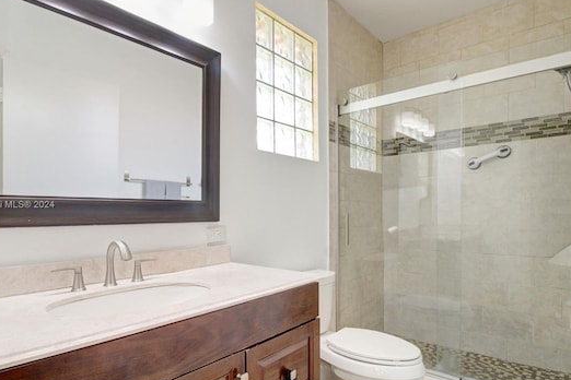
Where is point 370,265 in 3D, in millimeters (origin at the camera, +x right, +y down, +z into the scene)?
(621, 567, 2626)

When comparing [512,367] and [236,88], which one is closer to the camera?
[236,88]

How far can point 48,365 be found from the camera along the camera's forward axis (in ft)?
1.84

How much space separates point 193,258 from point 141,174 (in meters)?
0.39

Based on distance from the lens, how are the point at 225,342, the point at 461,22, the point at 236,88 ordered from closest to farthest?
the point at 225,342 < the point at 236,88 < the point at 461,22

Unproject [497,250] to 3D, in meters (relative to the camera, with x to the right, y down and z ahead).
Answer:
(1.42, 0.41, 2.44)

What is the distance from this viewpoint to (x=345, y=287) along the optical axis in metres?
2.44

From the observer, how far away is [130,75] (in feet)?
4.19

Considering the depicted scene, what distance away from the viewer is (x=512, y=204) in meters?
2.44

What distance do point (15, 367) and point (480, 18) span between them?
10.6ft

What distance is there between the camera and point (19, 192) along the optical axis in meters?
0.96

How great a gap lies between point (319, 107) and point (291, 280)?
143cm

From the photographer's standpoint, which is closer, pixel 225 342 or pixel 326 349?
pixel 225 342

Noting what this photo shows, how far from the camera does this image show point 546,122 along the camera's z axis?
2.34 m

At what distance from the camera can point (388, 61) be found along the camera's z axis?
314cm

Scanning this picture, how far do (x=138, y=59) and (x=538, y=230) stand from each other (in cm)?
249

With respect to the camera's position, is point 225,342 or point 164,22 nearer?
point 225,342

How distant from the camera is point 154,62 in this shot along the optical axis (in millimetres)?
1357

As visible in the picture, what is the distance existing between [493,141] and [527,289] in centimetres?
100

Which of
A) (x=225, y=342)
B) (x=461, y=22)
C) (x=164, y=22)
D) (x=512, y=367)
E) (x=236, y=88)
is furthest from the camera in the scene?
(x=461, y=22)

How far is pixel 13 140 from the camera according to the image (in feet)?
3.18

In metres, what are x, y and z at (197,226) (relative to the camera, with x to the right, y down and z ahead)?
(-0.37, 0.16, 1.45)

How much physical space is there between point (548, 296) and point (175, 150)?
238 cm
